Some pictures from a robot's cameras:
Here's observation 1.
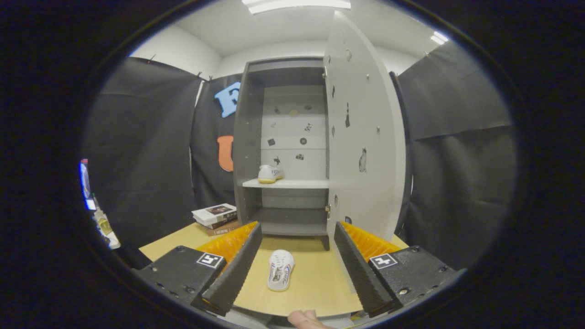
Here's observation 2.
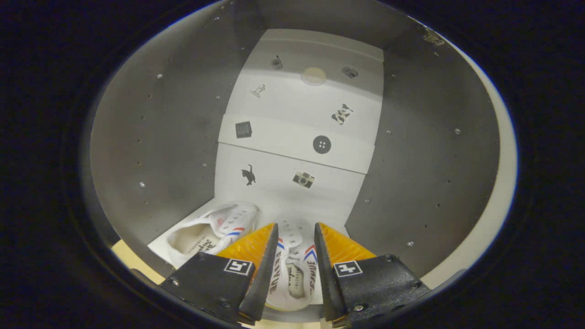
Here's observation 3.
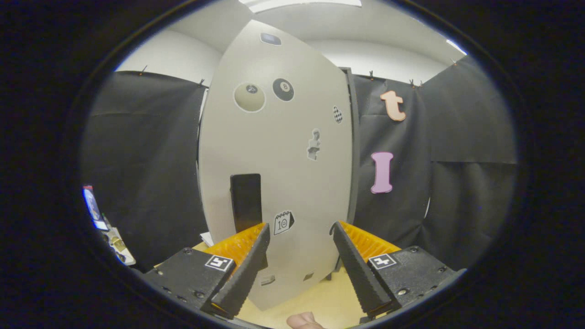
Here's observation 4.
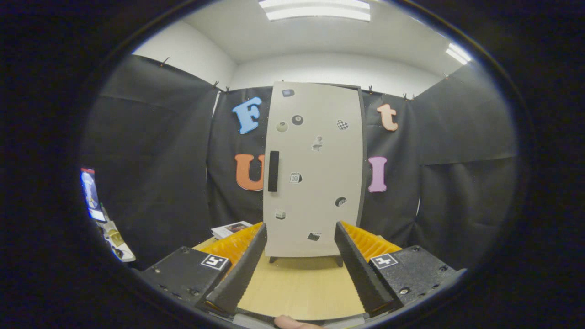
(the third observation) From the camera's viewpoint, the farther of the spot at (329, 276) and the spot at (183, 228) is the spot at (183, 228).
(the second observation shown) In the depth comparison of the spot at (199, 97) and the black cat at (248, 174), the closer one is the spot at (199, 97).
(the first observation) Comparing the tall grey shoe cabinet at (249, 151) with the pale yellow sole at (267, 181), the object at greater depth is the tall grey shoe cabinet.
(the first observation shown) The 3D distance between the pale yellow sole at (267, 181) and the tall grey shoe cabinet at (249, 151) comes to 19.3 centimetres.
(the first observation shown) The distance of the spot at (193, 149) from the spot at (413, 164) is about 176.0 centimetres.
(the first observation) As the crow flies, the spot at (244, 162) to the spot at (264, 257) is 45.1 centimetres.
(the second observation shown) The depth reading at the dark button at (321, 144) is 29.9 centimetres.
